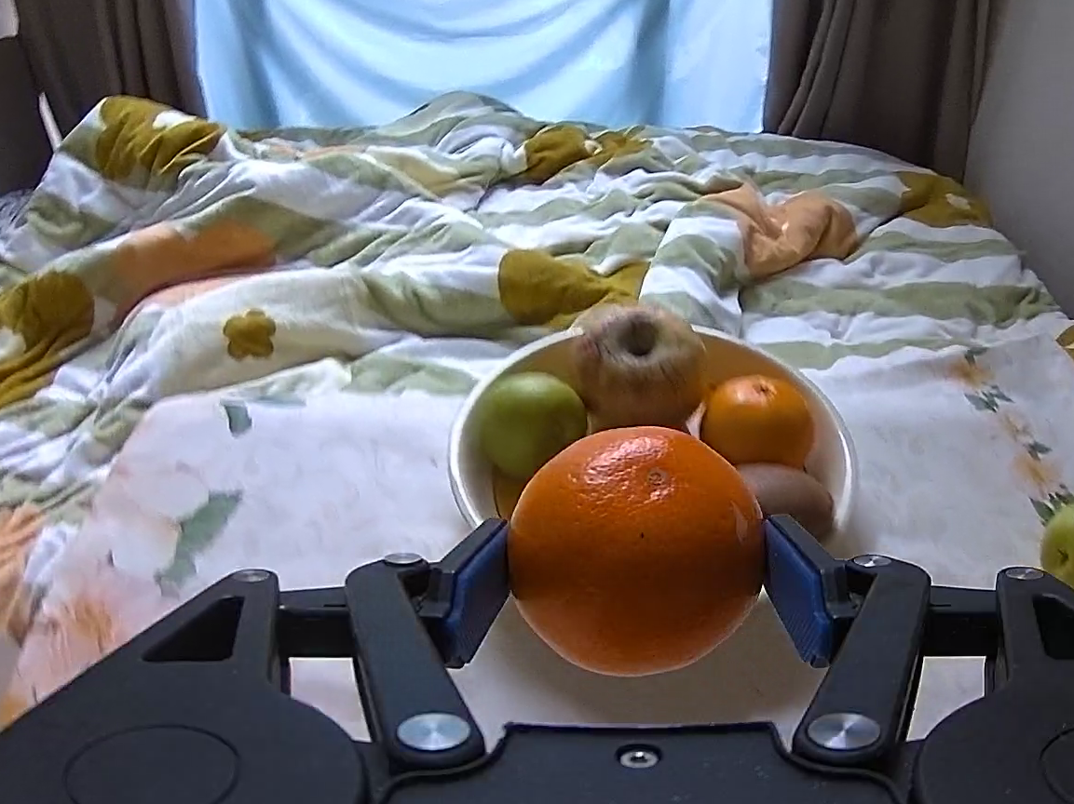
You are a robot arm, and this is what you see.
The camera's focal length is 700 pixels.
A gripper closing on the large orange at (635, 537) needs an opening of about 5.1 centimetres.
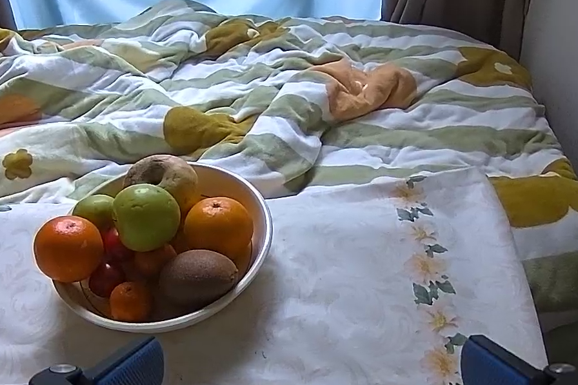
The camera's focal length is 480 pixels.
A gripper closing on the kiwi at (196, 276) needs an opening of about 5.6 centimetres.
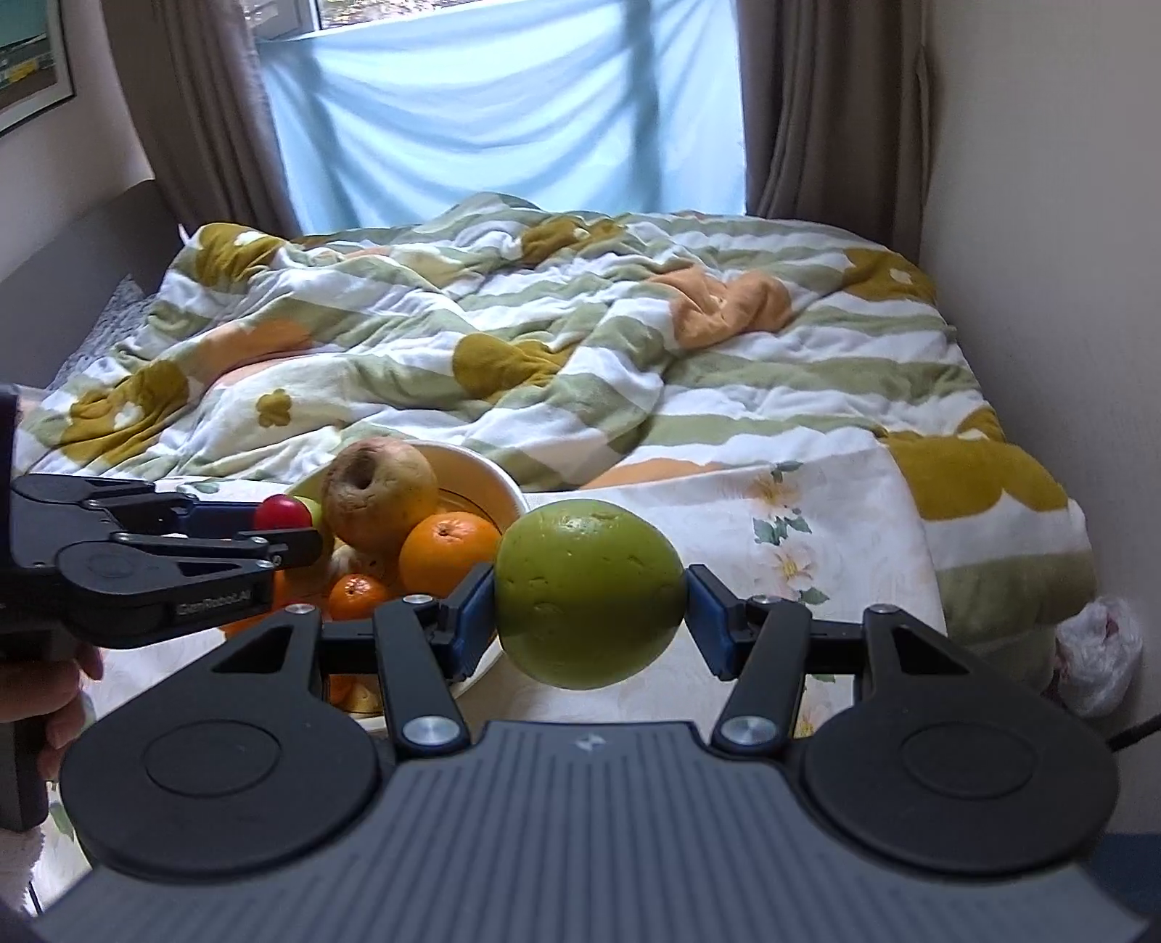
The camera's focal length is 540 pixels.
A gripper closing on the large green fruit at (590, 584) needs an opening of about 4.5 centimetres.
